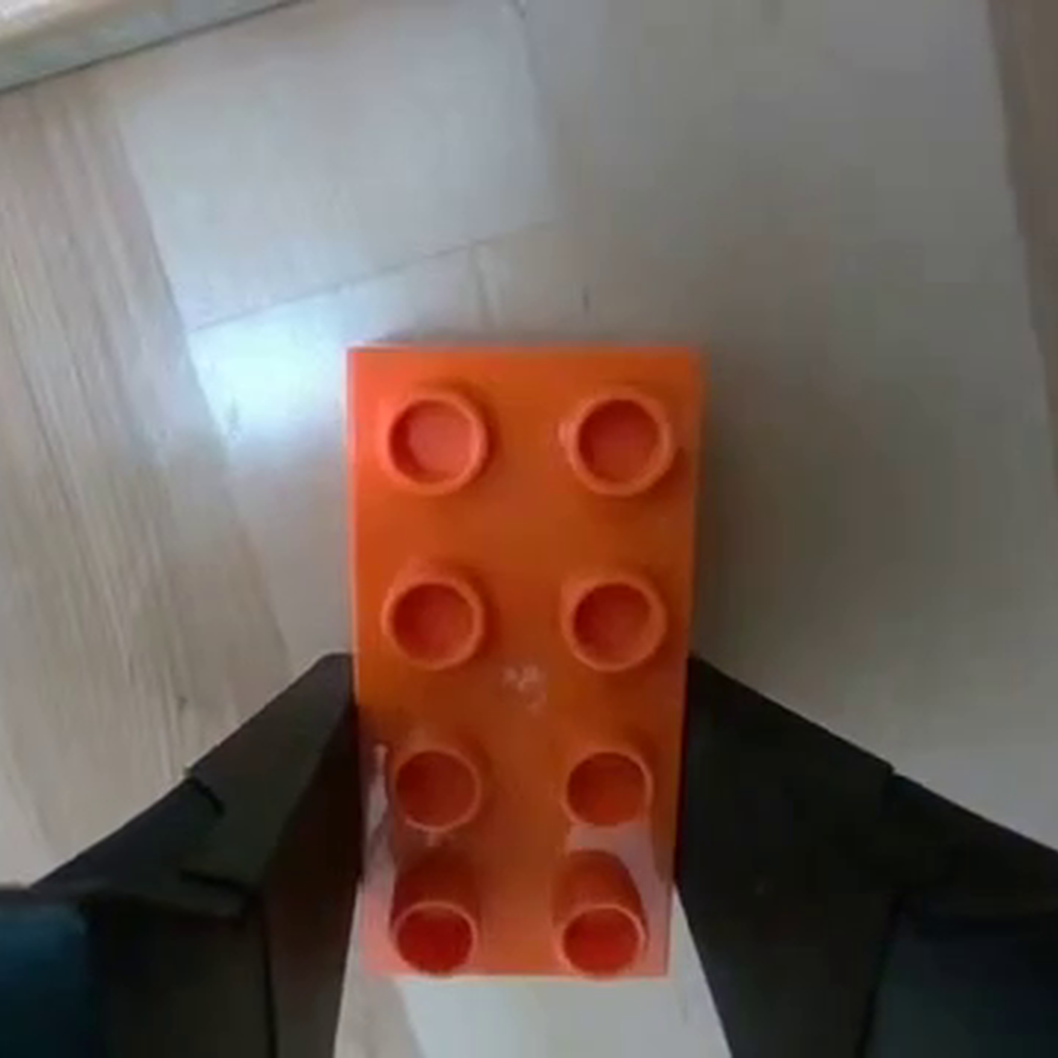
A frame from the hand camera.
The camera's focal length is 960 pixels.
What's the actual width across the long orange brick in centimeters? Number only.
3.1

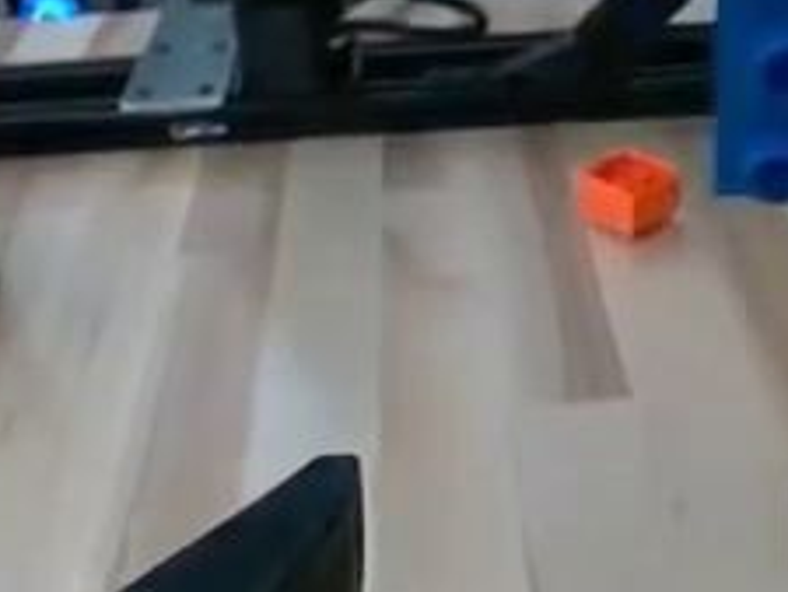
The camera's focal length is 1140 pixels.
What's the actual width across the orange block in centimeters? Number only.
4.3

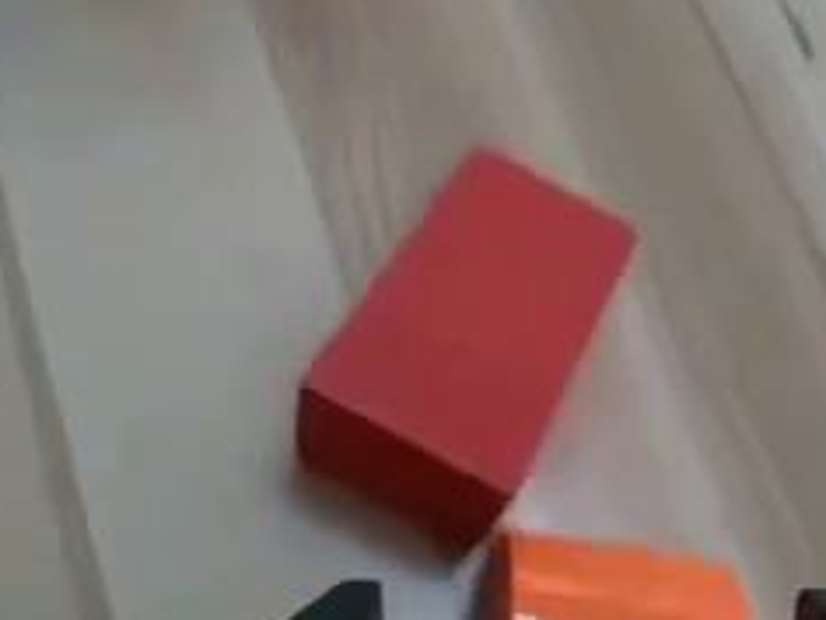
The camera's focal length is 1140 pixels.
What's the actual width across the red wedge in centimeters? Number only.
2.9

